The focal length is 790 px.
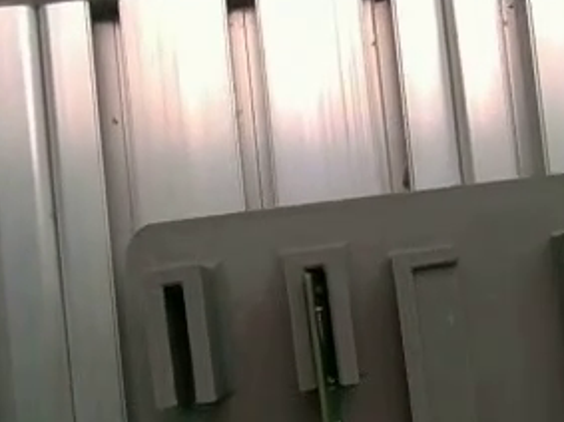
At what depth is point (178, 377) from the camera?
0.200m

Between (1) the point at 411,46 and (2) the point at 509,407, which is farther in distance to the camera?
(1) the point at 411,46

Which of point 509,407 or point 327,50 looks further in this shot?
point 327,50

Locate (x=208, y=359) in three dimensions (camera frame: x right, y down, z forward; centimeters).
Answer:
(-1.8, 3.7, 19.7)

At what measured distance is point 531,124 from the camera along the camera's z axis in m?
0.232

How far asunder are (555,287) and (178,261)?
0.106 m

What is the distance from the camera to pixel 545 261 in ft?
0.713

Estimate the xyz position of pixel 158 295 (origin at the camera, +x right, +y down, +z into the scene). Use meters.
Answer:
(-0.031, 0.022, 0.201)

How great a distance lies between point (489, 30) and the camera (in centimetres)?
23.5

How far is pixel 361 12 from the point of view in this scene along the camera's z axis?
0.783 feet

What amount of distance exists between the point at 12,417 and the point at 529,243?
0.155 metres

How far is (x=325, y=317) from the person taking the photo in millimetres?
199

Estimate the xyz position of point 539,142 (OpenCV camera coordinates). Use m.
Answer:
(0.076, -0.020, 0.231)

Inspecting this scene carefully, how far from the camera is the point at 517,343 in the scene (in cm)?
21.5

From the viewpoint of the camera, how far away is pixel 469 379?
207mm

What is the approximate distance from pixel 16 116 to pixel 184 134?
1.94 inches

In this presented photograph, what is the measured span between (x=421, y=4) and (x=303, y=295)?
97mm

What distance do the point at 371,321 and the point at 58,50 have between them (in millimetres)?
121

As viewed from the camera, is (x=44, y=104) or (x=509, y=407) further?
(x=44, y=104)

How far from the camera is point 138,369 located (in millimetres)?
226

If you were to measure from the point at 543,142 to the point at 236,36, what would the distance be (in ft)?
0.318
